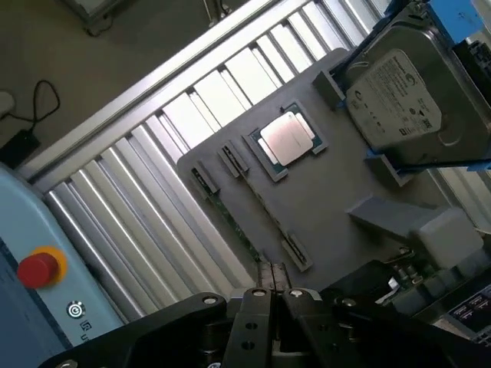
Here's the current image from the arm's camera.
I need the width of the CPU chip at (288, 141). About 4.3cm
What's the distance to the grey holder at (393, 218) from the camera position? About 22.5cm
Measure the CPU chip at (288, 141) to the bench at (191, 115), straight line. About 10.4cm
